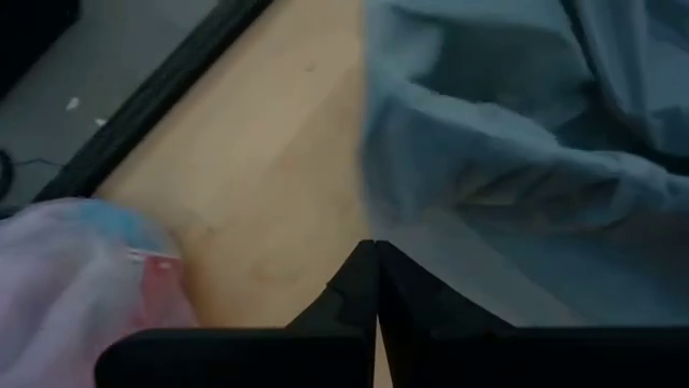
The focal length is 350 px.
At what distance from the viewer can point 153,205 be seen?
1.088 ft

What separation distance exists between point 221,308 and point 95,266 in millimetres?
102

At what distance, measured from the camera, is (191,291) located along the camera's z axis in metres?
0.303

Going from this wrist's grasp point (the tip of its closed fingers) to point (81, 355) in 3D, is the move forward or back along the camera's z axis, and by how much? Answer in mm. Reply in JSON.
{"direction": "forward", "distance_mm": 98}

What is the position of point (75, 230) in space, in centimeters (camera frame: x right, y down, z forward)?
(-20.0, 2.4, 25.4)

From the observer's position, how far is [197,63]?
1.189 feet

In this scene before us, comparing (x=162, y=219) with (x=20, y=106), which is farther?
(x=20, y=106)

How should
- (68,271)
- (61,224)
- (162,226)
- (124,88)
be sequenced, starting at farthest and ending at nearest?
(124,88)
(162,226)
(61,224)
(68,271)

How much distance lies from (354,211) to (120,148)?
0.240 meters

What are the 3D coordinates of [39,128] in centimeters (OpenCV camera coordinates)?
(-131.2, -29.1, 146.9)

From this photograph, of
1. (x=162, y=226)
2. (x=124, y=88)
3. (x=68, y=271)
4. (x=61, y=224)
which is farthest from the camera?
(x=124, y=88)

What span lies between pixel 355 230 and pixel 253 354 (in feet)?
0.893

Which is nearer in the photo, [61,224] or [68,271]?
[68,271]

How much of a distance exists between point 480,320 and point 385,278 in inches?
1.14

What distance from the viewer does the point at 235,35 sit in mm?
378

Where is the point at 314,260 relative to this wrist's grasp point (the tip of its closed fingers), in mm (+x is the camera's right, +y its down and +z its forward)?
(-38, 36, 192)

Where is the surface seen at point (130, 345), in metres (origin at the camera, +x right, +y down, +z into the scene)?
(-0.022, 0.015, 0.035)

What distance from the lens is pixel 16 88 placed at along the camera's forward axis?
1.547 metres

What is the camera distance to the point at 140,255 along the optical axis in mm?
256

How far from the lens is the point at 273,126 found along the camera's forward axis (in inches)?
13.61

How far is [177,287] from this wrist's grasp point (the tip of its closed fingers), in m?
0.221

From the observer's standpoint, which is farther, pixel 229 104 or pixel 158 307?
pixel 229 104

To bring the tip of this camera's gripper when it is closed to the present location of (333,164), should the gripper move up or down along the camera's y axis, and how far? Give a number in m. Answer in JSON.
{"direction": "up", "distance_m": 0.050}

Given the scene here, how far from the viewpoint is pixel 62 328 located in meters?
0.205

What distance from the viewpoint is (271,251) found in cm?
30.7

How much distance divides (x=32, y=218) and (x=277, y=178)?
19.0 centimetres

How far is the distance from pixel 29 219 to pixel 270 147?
0.196 metres
